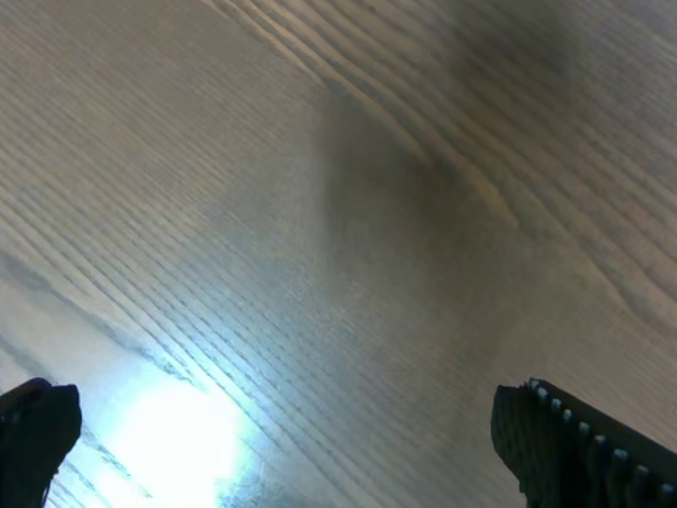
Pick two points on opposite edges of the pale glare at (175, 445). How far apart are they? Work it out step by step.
Physical size ≈ 7.5 cm
Edge pixels: (109, 445), (238, 445)
Size in the image = 238 − 109 = 129 px
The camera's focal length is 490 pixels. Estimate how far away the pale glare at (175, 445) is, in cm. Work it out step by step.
Distance from the camera = focal length × physical size / size in the image = 490 × 7.5 / 129 = 28.5 cm
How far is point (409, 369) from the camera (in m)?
0.277
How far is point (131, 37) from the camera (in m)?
0.296
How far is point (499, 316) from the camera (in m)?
0.276
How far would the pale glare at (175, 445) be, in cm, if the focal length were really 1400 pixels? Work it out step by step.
Distance from the camera = focal length × physical size / size in the image = 1400 × 7.5 / 129 = 81.4 cm
